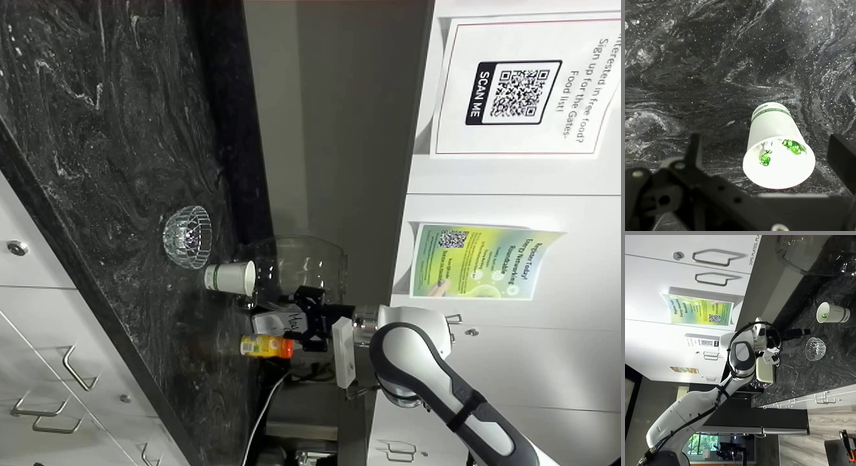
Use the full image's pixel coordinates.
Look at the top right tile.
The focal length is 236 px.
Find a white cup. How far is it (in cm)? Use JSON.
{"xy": [773, 124], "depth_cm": 31.2}
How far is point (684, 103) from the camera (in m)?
0.40
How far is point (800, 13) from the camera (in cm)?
30.5
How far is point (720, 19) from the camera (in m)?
0.32
